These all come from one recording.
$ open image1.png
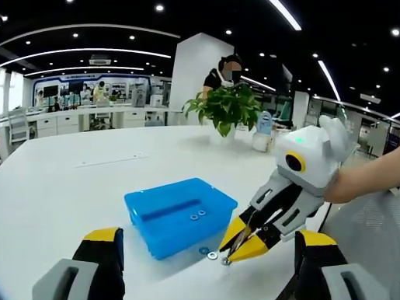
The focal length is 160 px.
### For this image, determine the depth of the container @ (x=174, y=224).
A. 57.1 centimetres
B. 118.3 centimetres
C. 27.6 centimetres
C

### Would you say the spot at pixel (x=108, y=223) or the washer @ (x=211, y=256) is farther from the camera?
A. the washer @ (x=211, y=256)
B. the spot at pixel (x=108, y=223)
B

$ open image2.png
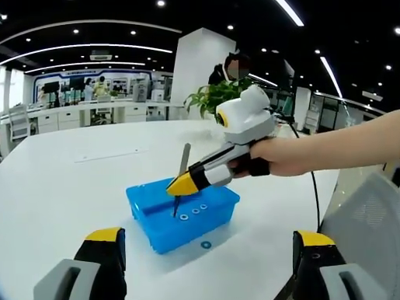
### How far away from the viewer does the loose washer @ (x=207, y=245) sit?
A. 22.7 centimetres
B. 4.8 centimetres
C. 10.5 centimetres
A

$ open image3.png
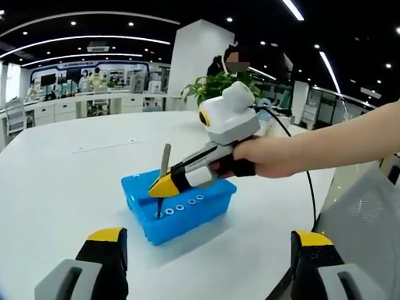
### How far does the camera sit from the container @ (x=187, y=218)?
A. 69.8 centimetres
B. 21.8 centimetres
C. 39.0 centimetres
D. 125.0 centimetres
B

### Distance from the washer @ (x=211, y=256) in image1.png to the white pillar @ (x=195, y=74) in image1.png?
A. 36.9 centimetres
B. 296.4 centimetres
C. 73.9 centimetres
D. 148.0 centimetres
B

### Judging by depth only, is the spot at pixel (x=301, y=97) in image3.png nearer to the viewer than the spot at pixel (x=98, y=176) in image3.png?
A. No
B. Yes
A

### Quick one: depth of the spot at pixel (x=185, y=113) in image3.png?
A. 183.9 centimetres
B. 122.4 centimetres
B

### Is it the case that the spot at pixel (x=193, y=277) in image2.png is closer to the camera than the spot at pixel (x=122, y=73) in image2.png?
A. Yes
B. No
A

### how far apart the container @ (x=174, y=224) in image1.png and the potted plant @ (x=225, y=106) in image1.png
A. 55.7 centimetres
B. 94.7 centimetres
A

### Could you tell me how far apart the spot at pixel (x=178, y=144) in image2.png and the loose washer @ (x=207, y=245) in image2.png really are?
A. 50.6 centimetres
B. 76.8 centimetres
A

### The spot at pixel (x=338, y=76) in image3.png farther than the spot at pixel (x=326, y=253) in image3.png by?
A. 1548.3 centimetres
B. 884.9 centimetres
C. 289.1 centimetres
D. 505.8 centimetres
C

